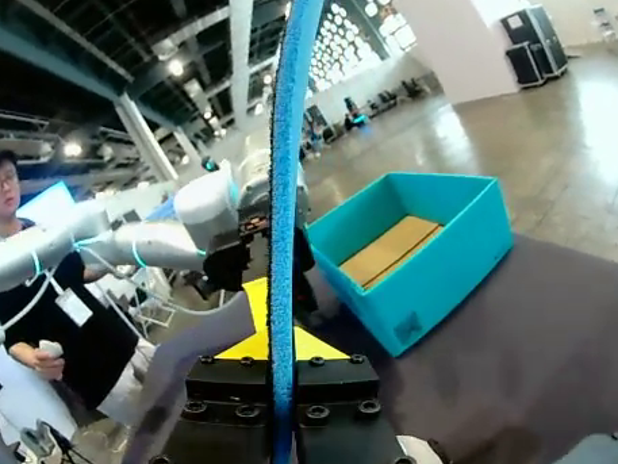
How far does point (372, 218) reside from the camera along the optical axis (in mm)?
733

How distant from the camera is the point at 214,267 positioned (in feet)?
0.907

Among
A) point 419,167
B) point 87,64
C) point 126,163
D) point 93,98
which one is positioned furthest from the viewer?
point 126,163

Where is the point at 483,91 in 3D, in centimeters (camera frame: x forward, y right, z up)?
(439.9, 355.2, 273.6)

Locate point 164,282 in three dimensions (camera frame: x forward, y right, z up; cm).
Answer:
(422.1, -236.9, -84.5)

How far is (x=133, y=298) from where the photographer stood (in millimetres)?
3036

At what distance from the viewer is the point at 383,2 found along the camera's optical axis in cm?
506.3

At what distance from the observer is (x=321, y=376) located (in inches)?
3.05

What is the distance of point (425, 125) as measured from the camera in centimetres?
513.6

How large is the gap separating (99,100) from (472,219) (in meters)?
7.749

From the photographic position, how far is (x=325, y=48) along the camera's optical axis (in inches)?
280.52

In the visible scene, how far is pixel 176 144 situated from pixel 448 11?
25.172 ft

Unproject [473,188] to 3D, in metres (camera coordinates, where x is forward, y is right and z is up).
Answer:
(0.450, 0.300, 0.075)

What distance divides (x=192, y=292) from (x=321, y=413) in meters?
4.288

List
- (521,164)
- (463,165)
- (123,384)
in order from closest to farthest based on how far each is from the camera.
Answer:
(123,384)
(521,164)
(463,165)

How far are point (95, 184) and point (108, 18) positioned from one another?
474.3 centimetres

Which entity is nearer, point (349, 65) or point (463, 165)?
point (463, 165)

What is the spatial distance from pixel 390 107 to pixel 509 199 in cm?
614.6

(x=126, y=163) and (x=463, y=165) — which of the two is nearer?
(x=463, y=165)

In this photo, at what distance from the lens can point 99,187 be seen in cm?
649.8

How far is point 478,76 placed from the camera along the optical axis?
427.3 cm

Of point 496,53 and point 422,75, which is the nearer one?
point 496,53

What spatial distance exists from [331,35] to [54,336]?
8.852m
